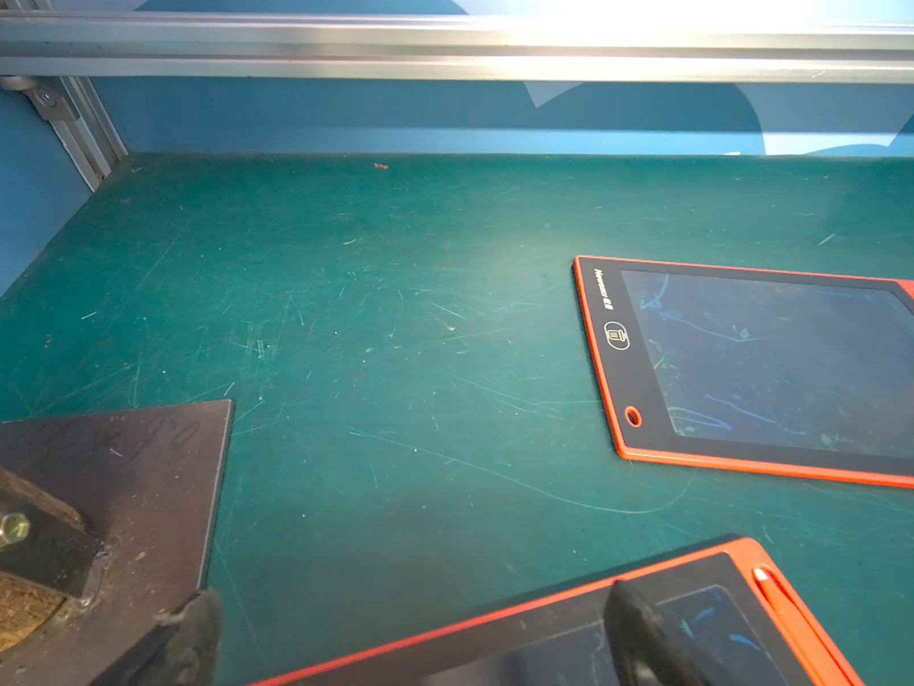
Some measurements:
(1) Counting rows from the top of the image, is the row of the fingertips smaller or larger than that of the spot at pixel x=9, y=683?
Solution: smaller
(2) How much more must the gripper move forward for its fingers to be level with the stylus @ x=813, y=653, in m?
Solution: 0.015
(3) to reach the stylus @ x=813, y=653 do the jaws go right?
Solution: yes
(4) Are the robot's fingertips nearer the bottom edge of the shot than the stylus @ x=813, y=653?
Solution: no
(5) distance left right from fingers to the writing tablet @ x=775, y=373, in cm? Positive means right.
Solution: +19.3
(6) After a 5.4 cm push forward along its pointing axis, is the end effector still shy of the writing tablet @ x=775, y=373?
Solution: yes
